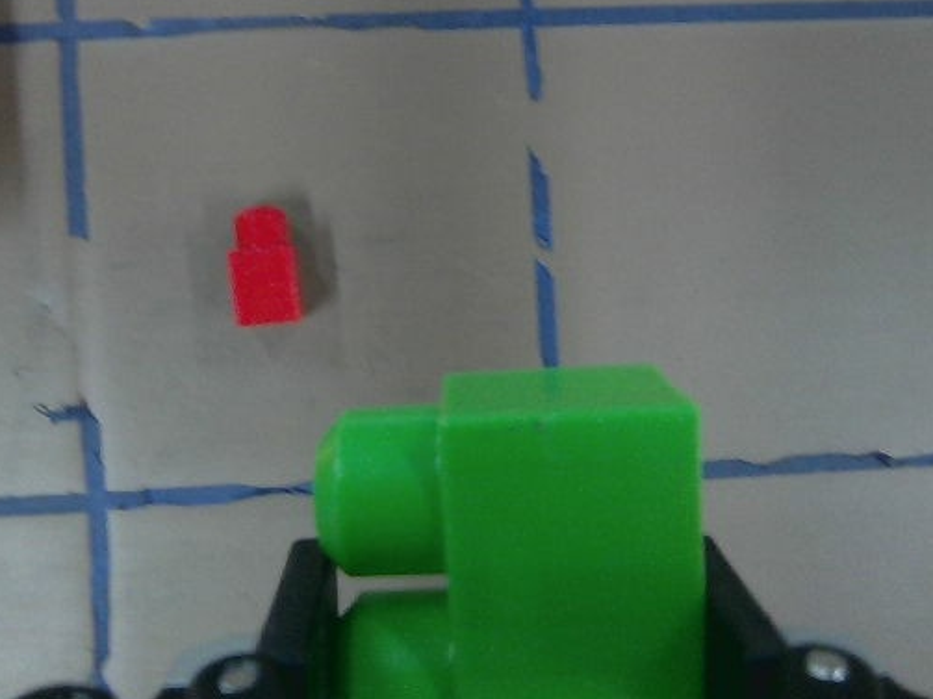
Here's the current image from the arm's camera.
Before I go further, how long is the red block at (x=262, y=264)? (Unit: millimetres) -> 57 millimetres
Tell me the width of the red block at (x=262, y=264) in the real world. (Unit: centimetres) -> 3.2 centimetres
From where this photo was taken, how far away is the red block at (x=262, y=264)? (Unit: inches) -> 16.3 inches
